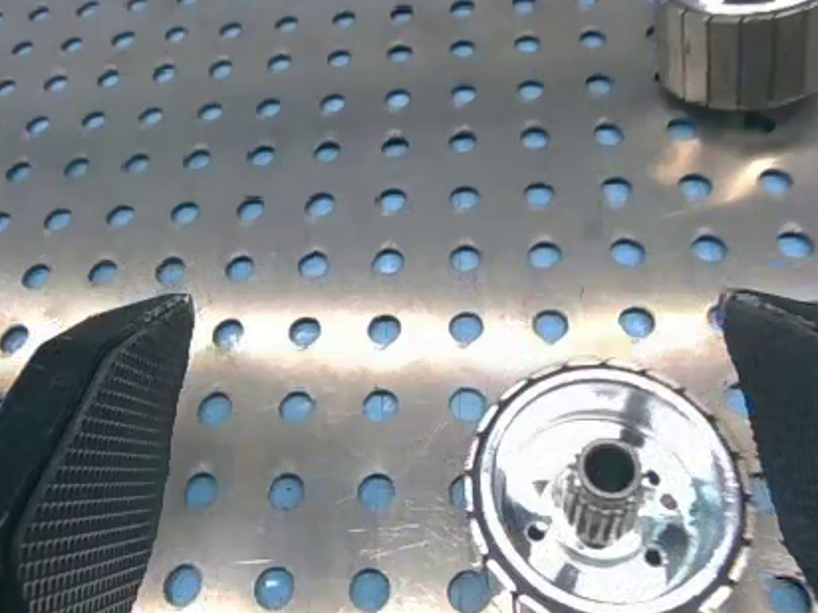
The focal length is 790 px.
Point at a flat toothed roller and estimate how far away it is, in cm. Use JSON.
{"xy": [606, 504], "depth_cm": 10.3}
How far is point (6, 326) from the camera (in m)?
0.169
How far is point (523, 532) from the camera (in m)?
0.112
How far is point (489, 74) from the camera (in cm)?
19.1
